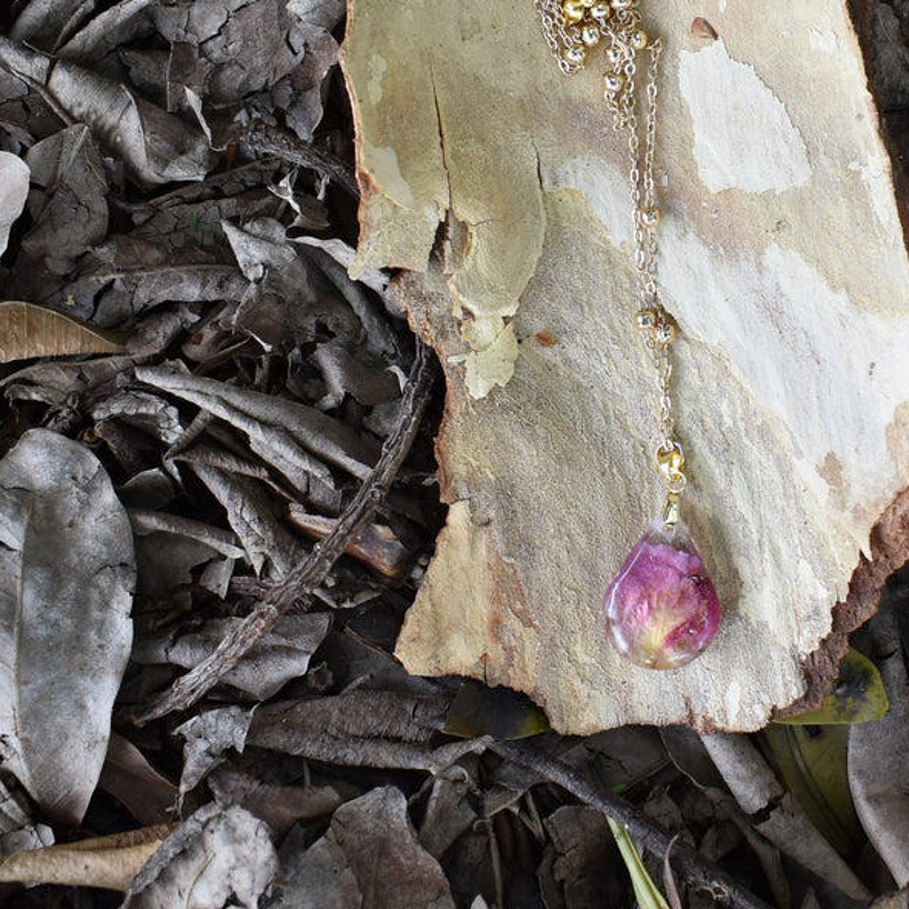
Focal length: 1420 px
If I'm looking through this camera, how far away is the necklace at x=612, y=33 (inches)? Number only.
9.6
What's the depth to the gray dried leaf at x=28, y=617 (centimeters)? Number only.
24.1
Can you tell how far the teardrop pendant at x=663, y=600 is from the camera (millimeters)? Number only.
236
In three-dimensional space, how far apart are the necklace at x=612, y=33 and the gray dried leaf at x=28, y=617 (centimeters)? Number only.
14.1
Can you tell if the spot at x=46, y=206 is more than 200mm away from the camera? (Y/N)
Y
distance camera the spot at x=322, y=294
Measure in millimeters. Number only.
259
